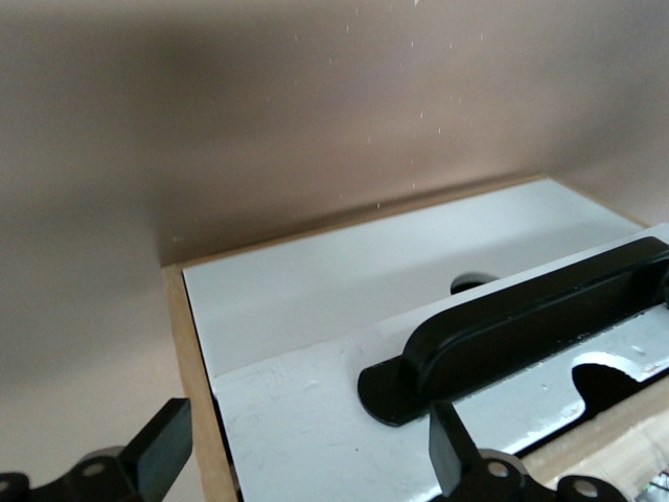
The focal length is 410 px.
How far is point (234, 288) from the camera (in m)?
0.260
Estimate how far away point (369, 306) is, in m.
0.247
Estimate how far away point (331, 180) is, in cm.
28.4
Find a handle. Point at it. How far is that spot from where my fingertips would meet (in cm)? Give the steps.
Where the fingertips would meet: pixel (312, 408), depth ~ 16.4 cm
Handle: pixel (523, 324), depth ~ 21.1 cm
Ahead = object depth - fingertip depth = 21.1 - 16.4 = 4.7 cm
Right of the fingertips ~ 10.7 cm
Down from the fingertips ~ -2.6 cm
Distance = sqrt(ahead**2 + right**2 + down**2) = sqrt(4.7**2 + 10.7**2 + (-2.6)**2) = 12.0 cm
